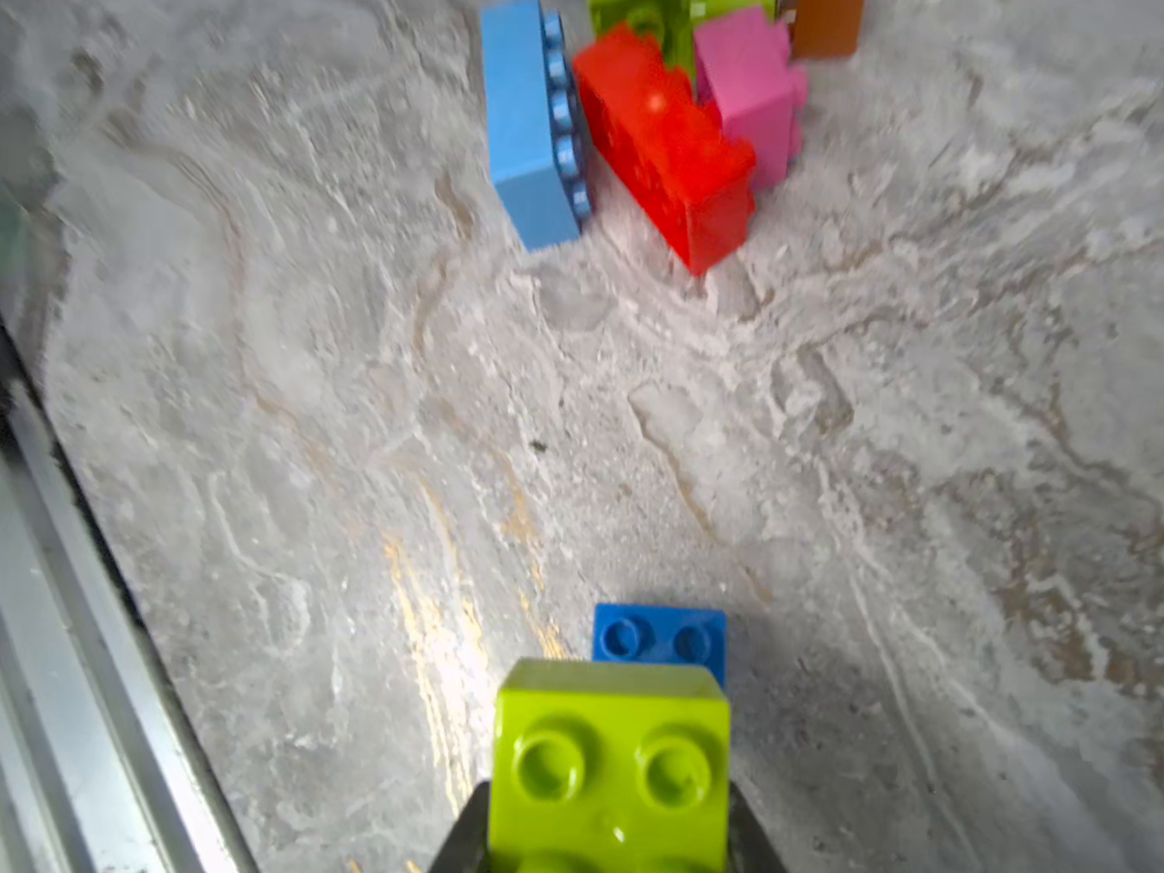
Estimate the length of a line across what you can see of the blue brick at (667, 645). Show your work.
Real size ≈ 3.1 cm
Edges: (593, 640), (726, 649)
Size in the image = √((726 - 593)² + (649 - 640)²) = 133 px
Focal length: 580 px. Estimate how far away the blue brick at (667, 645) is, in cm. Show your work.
Depth = focal length · real size / size in the image = 580 · 3.1 / 133 = 13.5 cm
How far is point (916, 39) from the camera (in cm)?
18.2
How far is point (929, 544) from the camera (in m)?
0.145
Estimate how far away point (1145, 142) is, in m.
0.158
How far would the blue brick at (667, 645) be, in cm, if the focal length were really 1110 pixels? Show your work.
Depth = focal length · real size / size in the image = 1110 · 3.1 / 133 = 25.9 cm
